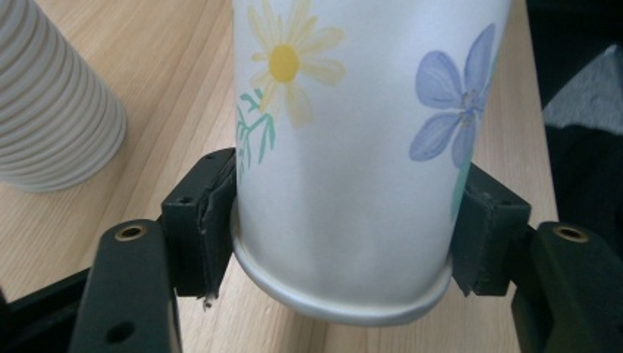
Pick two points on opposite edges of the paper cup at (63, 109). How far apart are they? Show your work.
Physical span ≈ 7.5 cm
Opposite edges: (63, 36), (63, 187)
Apparent span = 187 - 36 = 151 px
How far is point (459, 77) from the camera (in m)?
0.05
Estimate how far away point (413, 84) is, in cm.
4.8
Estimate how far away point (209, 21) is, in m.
0.23
